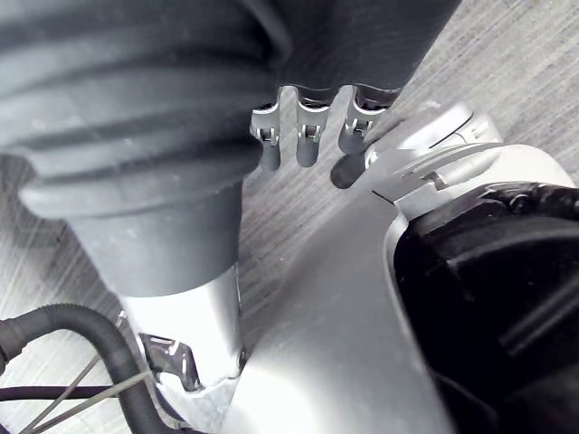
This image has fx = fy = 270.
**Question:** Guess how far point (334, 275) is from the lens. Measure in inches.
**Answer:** About 5.9 inches.

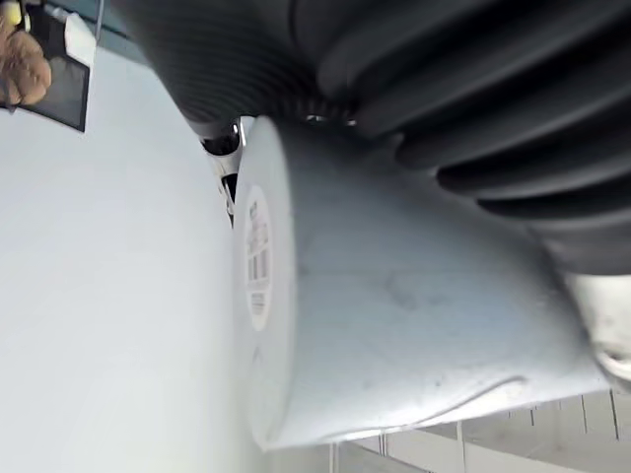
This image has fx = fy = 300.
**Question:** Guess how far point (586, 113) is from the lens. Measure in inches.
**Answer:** About 1.9 inches.

